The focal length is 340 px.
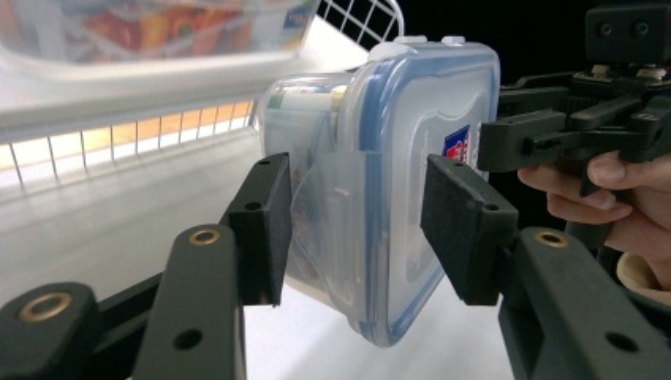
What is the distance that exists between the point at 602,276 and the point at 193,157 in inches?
16.36

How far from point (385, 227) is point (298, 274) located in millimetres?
50

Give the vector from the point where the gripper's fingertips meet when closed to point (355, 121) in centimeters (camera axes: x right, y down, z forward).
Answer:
(0.1, -1.6, -0.6)

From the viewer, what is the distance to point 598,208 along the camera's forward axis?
0.22 metres

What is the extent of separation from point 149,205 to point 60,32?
22.8 centimetres

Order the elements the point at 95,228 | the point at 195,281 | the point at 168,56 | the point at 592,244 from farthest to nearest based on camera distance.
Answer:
the point at 95,228 > the point at 592,244 > the point at 168,56 > the point at 195,281

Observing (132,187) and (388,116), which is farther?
(132,187)

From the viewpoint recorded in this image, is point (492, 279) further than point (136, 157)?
No

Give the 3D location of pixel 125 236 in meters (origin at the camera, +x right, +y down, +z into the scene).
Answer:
(-0.191, 0.042, 0.312)

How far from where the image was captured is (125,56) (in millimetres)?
167

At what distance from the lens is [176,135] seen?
0.43 m

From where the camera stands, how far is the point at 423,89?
122mm

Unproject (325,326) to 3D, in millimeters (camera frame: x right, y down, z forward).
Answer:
(-10, 135, 340)

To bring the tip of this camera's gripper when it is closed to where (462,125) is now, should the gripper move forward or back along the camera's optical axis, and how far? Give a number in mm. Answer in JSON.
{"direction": "forward", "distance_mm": 57}

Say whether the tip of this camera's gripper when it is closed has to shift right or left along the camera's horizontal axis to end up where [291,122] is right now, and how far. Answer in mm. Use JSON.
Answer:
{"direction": "left", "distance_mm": 20}

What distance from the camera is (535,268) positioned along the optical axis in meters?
0.07

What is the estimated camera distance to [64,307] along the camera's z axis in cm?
5.6

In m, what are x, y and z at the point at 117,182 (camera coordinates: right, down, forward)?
(-0.221, -0.008, 0.347)

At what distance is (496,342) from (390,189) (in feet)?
1.29

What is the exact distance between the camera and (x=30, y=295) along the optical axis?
0.06m

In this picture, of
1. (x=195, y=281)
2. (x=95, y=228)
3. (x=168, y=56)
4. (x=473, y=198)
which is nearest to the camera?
(x=195, y=281)

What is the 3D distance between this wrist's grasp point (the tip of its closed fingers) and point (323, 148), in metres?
0.01

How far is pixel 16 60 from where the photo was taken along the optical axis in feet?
0.47

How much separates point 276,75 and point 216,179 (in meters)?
0.20

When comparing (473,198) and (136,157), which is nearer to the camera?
(473,198)

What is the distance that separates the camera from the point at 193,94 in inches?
7.65

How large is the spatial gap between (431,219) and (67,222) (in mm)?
330
